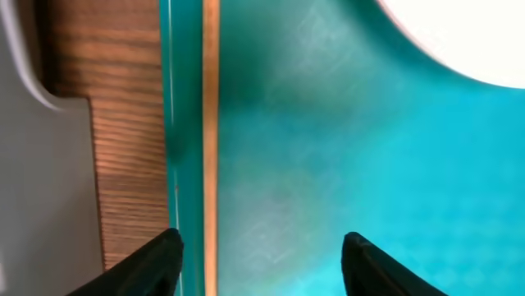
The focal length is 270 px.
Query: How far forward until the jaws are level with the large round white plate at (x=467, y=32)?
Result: Roughly 5.6 centimeters
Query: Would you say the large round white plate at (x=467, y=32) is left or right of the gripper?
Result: Right
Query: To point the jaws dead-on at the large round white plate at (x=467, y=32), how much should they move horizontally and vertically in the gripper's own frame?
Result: 9.1 centimeters to the right, 6.7 centimeters up
